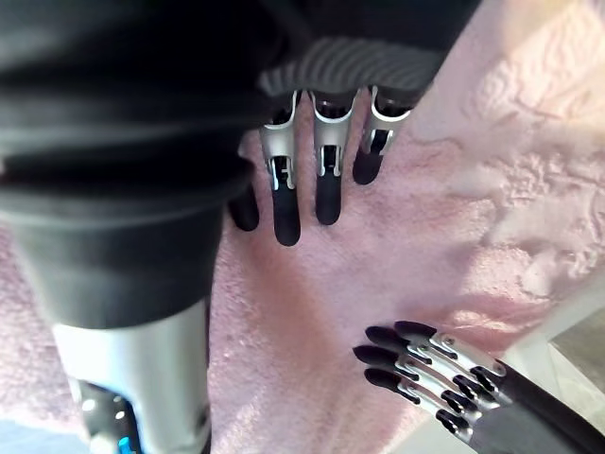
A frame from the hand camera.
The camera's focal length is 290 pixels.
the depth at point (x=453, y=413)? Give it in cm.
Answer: approximately 19.9 centimetres
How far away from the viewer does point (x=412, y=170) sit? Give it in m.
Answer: approximately 0.199 metres
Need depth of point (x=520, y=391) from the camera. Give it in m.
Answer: approximately 0.180 metres
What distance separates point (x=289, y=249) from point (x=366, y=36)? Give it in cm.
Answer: approximately 14.2 centimetres
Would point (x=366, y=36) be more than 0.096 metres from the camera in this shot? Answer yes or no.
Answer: no
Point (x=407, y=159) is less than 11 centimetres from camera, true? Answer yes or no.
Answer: no
